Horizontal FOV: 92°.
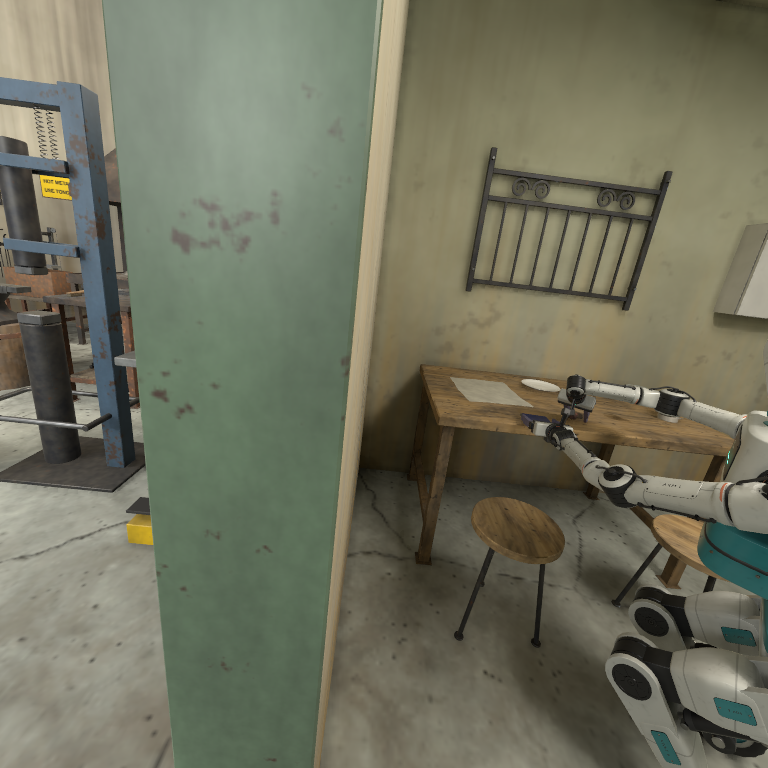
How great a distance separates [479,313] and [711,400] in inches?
61.85

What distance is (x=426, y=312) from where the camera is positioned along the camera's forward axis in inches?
82.77

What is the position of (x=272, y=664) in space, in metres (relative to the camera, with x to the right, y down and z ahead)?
(-0.148, 0.373, 0.487)

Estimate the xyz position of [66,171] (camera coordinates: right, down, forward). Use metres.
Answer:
(-1.383, -0.926, 1.592)

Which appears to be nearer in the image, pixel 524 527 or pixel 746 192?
pixel 524 527

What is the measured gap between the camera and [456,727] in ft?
3.587

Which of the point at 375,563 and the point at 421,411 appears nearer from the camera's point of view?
the point at 375,563

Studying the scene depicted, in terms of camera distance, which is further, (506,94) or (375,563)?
(506,94)

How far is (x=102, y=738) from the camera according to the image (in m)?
0.976

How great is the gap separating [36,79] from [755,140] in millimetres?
6921

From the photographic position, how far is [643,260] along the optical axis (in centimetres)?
197.2

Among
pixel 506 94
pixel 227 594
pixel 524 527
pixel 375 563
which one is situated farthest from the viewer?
pixel 506 94

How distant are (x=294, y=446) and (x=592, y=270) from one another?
7.150 ft

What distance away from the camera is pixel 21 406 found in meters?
2.675

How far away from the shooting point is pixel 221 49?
28.2 cm

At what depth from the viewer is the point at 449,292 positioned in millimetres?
2068

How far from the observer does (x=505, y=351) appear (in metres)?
2.171

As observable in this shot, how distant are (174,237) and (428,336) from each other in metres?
1.881

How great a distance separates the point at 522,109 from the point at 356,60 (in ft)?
6.555

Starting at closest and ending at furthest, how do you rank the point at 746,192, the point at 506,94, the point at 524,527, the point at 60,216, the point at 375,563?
the point at 524,527, the point at 375,563, the point at 506,94, the point at 746,192, the point at 60,216

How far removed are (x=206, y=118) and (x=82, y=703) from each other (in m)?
1.530

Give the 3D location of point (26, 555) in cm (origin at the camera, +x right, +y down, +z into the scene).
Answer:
(-145.2, 69.7, 148.4)

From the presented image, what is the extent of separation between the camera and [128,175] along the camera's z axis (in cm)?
30.9
